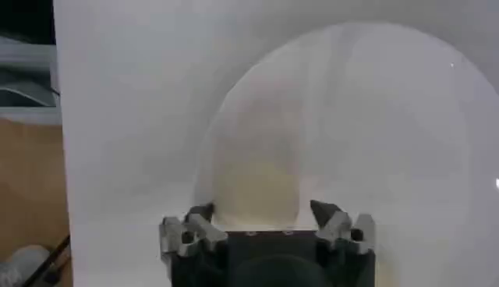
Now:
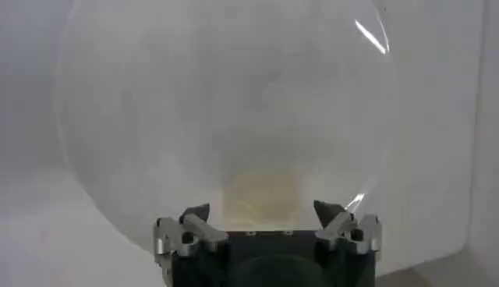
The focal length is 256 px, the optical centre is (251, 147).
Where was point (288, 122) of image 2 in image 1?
[392, 212]
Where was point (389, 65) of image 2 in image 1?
out of view
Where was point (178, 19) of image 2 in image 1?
[302, 114]
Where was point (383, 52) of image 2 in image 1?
out of view
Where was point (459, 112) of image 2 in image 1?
out of view
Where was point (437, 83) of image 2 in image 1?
out of view
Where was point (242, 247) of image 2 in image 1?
on the gripper
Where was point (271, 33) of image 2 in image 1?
[386, 127]
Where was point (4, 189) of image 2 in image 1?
[139, 248]
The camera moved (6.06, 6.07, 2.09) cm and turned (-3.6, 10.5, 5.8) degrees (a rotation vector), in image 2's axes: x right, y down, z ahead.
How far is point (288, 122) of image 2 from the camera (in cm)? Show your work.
Match in image 1: (392, 212)
Lens distortion: small
With the camera's turn undone = (392, 212) rotated by (3.6, -10.5, -5.8) degrees = (339, 180)
Parallax in y = 180 - 122 = 58 px
Pixels from centre = 180 - 147 = 33 px
Depth = (focal length * move down - pixels from centre * move ahead) / parallax = (256 * 6.07 - 33 * 2.09) / 58 = (1553.92 - 68.97) / 58 = 1484.95 / 58 = 25.6 cm
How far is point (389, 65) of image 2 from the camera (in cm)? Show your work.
Match in image 1: out of view, so can't triangulate
Depth ≈ 25.9 cm
